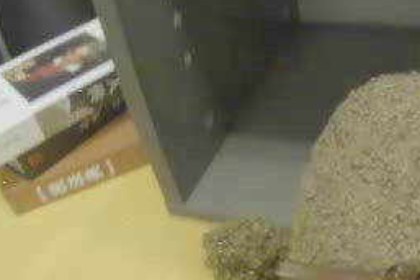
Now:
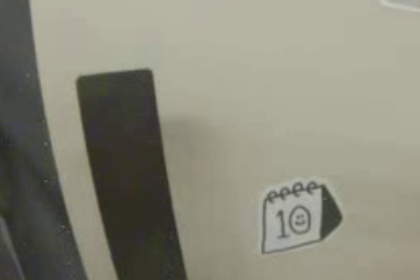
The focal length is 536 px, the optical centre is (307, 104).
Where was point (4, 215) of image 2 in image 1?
out of view
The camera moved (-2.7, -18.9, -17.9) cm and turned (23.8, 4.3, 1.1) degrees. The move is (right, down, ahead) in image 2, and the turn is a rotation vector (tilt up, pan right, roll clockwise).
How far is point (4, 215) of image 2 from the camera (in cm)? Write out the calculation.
Match in image 1: out of view, so can't triangulate
Depth: about 110.6 cm
